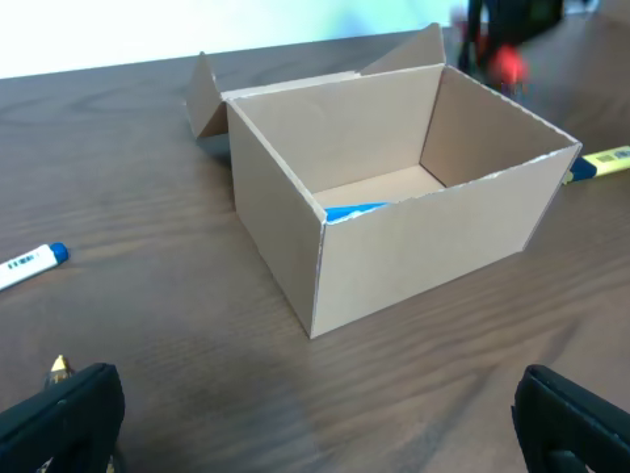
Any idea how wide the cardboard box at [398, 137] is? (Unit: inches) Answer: Approximately 8.4 inches.
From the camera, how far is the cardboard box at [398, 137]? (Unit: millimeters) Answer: Approximately 384 millimeters.
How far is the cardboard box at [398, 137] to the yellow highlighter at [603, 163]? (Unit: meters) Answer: Approximately 0.210 meters.
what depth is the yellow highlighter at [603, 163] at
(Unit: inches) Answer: Approximately 16.3 inches.
